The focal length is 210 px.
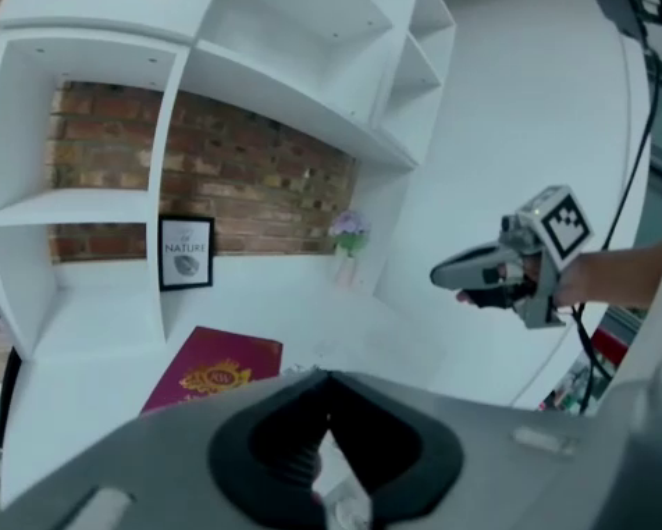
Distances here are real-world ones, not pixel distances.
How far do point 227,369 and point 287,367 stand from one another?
5.30 inches

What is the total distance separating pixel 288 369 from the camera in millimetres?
384

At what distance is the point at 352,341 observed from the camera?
0.54 meters

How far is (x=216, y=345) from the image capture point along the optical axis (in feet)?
1.04

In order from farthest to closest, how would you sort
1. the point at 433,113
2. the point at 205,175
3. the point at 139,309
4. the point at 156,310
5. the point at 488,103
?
the point at 488,103 → the point at 433,113 → the point at 205,175 → the point at 139,309 → the point at 156,310

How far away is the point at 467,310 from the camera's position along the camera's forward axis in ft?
2.72

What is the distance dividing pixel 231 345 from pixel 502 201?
1063 millimetres

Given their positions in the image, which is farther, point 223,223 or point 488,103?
point 488,103

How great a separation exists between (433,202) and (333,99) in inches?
25.96

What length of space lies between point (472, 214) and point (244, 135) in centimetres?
93.4

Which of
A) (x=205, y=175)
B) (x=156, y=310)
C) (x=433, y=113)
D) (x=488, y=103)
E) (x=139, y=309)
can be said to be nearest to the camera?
(x=156, y=310)

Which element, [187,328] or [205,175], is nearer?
[187,328]

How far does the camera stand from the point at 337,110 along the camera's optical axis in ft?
1.24

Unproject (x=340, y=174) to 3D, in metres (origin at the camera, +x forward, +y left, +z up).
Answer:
(0.856, -0.040, 0.385)

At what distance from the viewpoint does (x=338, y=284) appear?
86.6 centimetres

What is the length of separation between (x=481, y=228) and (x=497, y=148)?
36.8 centimetres

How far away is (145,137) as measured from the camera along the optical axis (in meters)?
0.36

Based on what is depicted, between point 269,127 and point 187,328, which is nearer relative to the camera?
point 187,328

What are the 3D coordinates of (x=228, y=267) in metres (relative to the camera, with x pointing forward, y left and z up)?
(0.608, 0.315, -0.008)

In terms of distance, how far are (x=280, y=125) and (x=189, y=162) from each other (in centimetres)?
30.3

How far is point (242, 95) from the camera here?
0.36 meters

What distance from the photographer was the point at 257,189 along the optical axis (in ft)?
2.12

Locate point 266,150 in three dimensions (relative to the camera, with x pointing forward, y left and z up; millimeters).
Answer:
(606, 203, 365)
